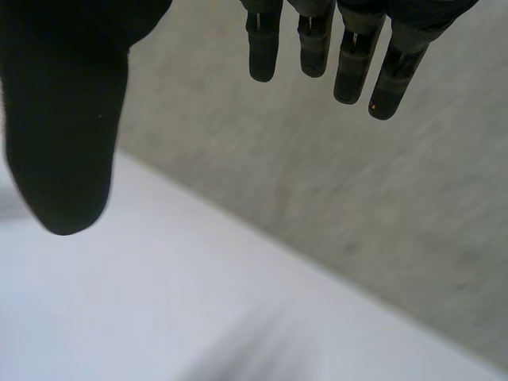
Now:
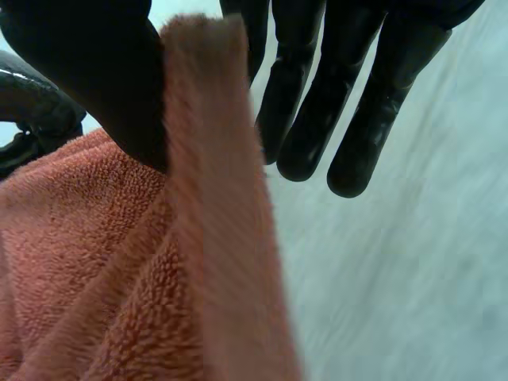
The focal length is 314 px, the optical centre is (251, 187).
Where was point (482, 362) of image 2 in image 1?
[407, 142]
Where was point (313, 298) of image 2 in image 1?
[273, 113]
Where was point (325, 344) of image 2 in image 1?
[283, 149]
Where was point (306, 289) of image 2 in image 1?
[267, 106]
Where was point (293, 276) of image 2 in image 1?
[255, 96]
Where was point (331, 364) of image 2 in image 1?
[289, 164]
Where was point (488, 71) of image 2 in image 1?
out of view
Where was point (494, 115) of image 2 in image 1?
out of view
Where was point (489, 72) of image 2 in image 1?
out of view
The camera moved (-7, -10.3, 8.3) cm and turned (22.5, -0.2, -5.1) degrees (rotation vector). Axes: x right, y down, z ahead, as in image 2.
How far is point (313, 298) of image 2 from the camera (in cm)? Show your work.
In image 1: (273, 113)
Lens distortion: small
Corrected for the turn = (273, 113) rotated by (-22.5, 0.2, 5.1) degrees = (275, 240)
Shift in y = 240 - 298 = -58 px
Pixels from centre = 240 - 187 = 53 px
Depth = (focal length * move down - pixels from centre * move ahead) / shift = (314 * (-10.3) - 53 * 8.3) / (-58) = (-3234.2 - 439.9) / (-58) = -3674.1 / (-58) = 63.3 cm
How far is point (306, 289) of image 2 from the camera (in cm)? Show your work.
In image 1: (267, 106)
Lens distortion: small
Corrected for the turn = (267, 106) rotated by (-22.5, 0.2, 5.1) degrees = (269, 233)
Shift in y = 233 - 289 = -56 px
Pixels from centre = 233 - 187 = 46 px
Depth = (focal length * move down - pixels from centre * move ahead) / shift = (314 * (-10.3) - 46 * 8.3) / (-56) = (-3234.2 - 381.8) / (-56) = -3616 / (-56) = 64.6 cm
